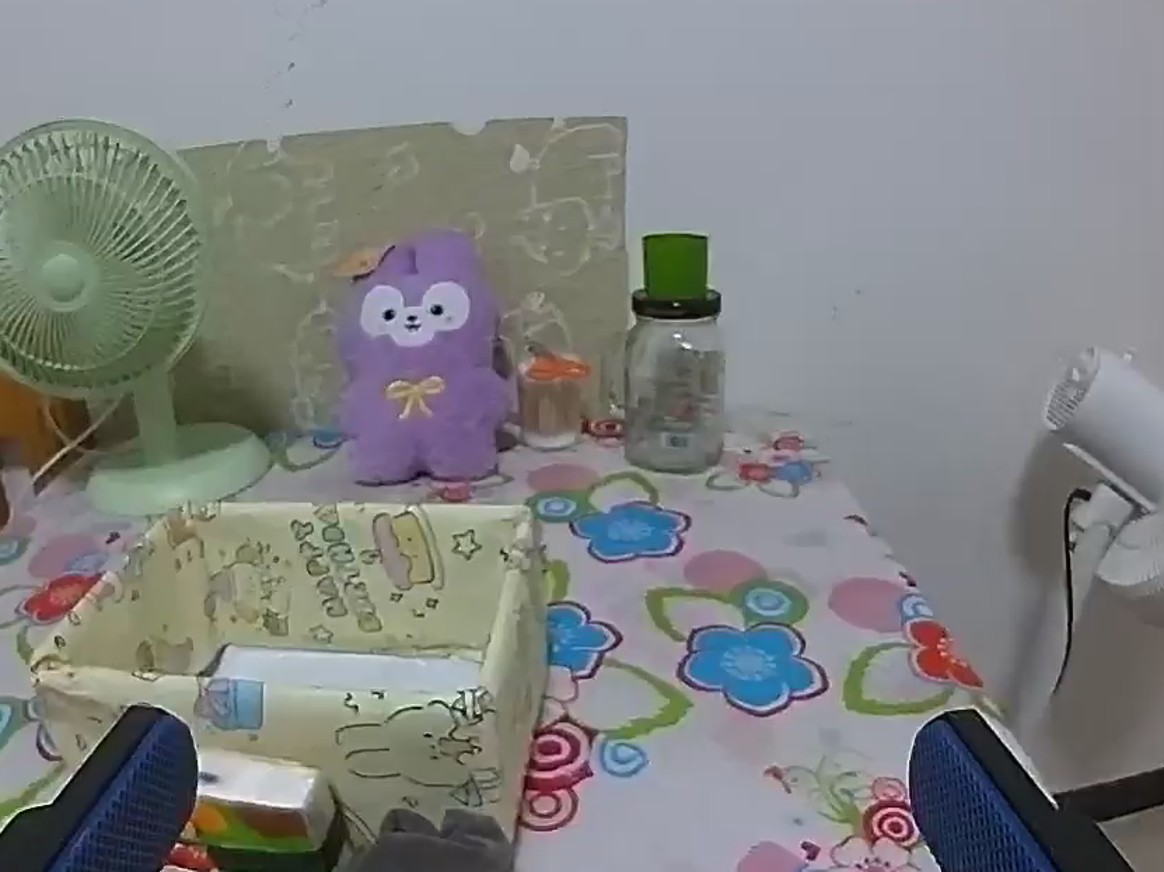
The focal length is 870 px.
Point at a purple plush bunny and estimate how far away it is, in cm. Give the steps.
Position in the image: (429, 399)
Opposite edges: (340, 360), (494, 352)
Span in the image = √((494 - 340)² + (360 - 352)²) = 154 px
Real span ≈ 12.9 cm
Depth = focal length · real span / span in the image = 870 · 12.9 / 154 = 72.9 cm
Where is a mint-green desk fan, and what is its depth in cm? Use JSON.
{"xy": [70, 234], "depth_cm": 52.8}
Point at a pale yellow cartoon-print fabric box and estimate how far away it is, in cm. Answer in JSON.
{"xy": [258, 575], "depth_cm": 43.7}
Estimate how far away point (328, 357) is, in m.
0.798
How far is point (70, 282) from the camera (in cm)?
53.0
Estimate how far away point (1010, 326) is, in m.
0.787
